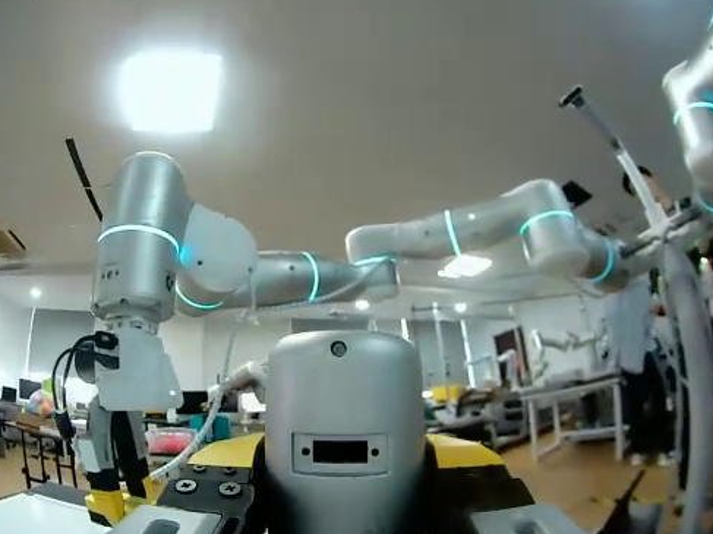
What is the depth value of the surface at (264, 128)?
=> I'd estimate 193.1 cm.
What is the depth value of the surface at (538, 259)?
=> I'd estimate 52.1 cm.
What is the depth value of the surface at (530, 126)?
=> I'd estimate 200.1 cm.
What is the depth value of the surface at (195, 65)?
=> I'd estimate 128.3 cm.
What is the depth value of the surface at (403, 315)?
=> I'd estimate 489.0 cm.
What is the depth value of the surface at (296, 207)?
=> I'd estimate 280.6 cm.
